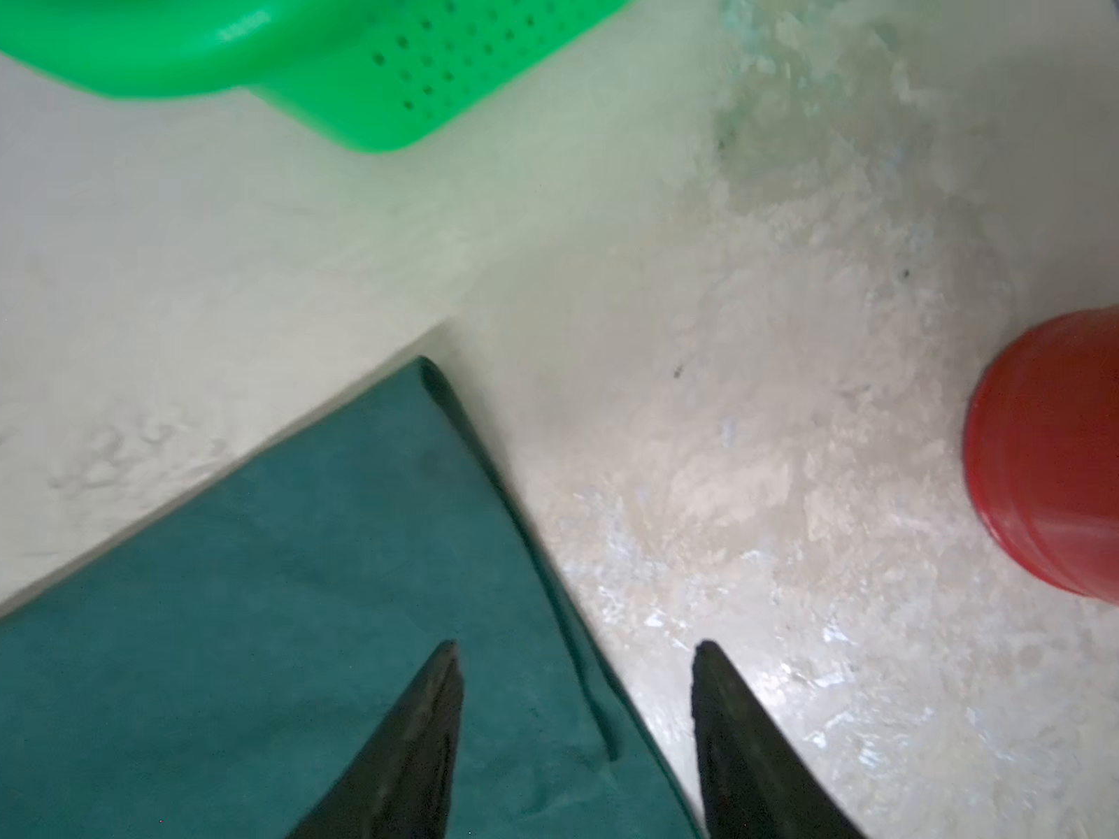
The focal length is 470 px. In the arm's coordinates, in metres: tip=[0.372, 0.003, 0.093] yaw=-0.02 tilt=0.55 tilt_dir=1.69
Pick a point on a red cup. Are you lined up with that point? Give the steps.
Red cup: pixel (1110, 449)
Spot straight below the gripper: (590, 583)
Offset right in the image ≈ 0.130 m
Offset up in the image ≈ 0.044 m
Image right, in the arm's axes = (cos(yaw), sin(yaw)) = (cos(-0.02), sin(-0.02)) = (1.000, -0.020)
Image up, in the arm's axes = (-sin(yaw), cos(yaw)) = (0.020, 1.000)
Move = offset right × image right + offset up × image up = 0.130 × (1.000, -0.020) + 0.044 × (0.020, 1.000) = (0.131, 0.041) m
Target = tip + move = (0.372, 0.003) + (0.131, 0.041) = (0.503, 0.044) m
Length of the move = √(0.131² + 0.041²) = 0.137 m
Lined up (within 0.02 m)? 0.137 ≥ 0.02, so no
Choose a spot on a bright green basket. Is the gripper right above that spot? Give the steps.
Bright green basket: pixel (347, 71)
Spot straight below the gripper: (590, 583)
Offset right in the image ≈ -0.058 m
Offset up in the image ≈ 0.135 m
Image right, in the arm's axes = (cos(yaw), sin(yaw)) = (cos(-0.02), sin(-0.02)) = (1.000, -0.020)
Image up, in the arm's axes = (-sin(yaw), cos(yaw)) = (0.020, 1.000)
Move = offset right × image right + offset up × image up = -0.058 × (1.000, -0.020) + 0.135 × (0.020, 1.000) = (-0.055, 0.136) m
Target = tip + move = (0.372, 0.003) + (-0.055, 0.136) = (0.317, 0.139) m
Length of the move = √((-0.055)² + 0.136²) = 0.147 m
Lined up (within 0.02 m)? 0.147 ≥ 0.02, so no
